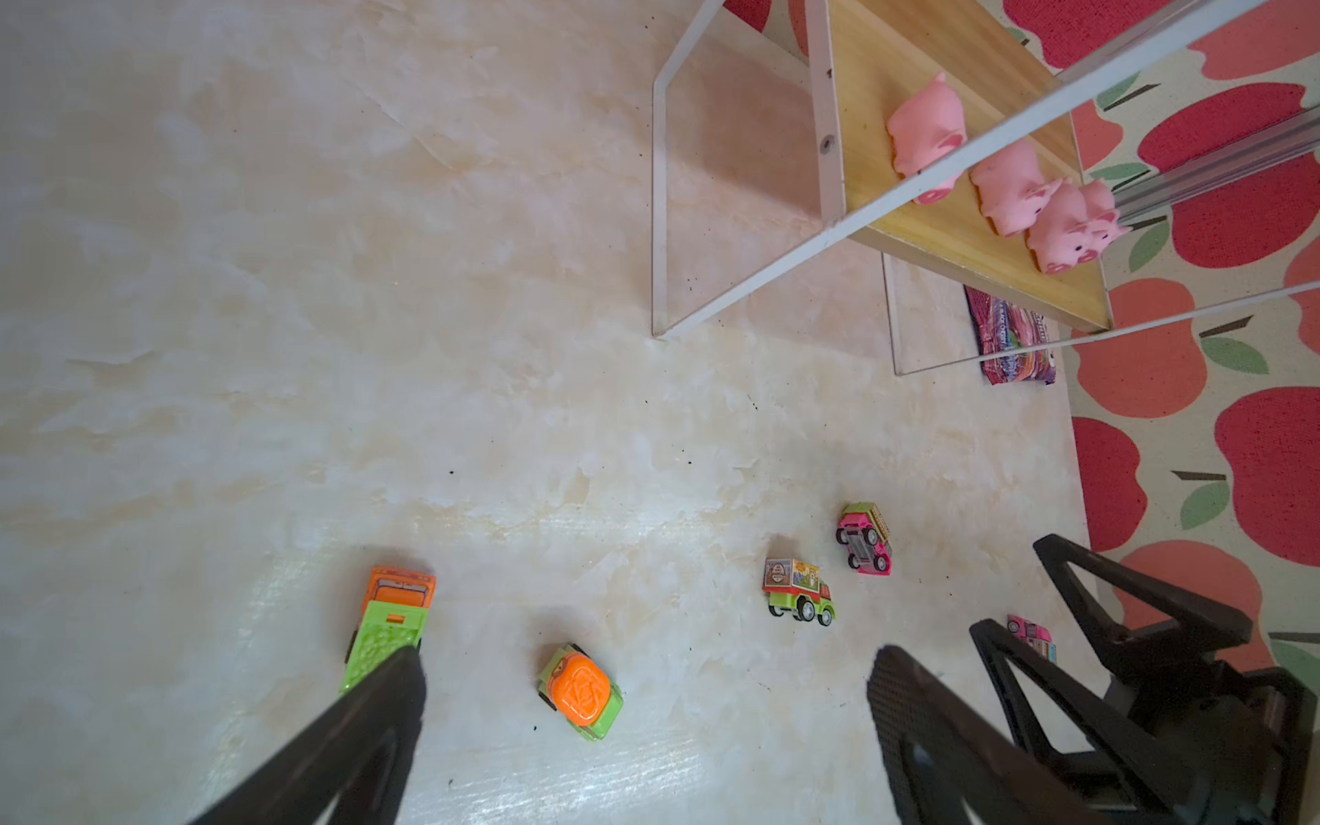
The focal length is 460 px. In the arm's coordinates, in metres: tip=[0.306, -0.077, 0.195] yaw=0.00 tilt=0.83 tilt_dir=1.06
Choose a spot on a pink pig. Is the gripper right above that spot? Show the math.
Pink pig: at (928, 130)
Going straight down, the gripper lands at: (486, 577)
Gap right in the image ~ 0.149 m
Gap up in the image ~ 0.187 m
Image right, in the arm's axes = (cos(yaw), sin(yaw)) = (cos(0.00), sin(0.00)) = (1.000, 0.000)
Image up, in the arm's axes = (-sin(yaw), cos(yaw)) = (0.000, 1.000)
Move = gap right * image right + gap up * image up = 0.149 * (1.000, 0.000) + 0.187 * (0.000, 1.000) = (0.149, 0.187) m
New position = tip + move = (0.306, -0.077) + (0.149, 0.187) = (0.455, 0.110) m
Length of the move = sqrt(0.149**2 + 0.187**2) = 0.239 m
Lined up (within 0.02 m)? 0.239 >= 0.02, so no
